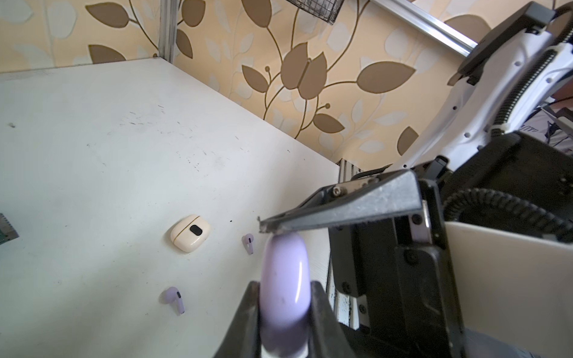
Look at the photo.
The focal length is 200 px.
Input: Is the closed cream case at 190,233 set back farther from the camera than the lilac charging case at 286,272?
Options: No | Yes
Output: Yes
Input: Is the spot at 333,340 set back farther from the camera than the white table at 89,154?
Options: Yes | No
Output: No
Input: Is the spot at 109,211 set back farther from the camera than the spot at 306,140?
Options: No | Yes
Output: No
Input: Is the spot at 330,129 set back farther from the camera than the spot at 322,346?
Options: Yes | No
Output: Yes
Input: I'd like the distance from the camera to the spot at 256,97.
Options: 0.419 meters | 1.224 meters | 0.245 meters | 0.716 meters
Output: 0.716 meters
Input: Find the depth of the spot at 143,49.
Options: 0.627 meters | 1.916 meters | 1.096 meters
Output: 0.627 meters
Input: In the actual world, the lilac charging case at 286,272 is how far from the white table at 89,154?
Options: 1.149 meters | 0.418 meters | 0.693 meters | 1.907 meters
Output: 0.418 meters
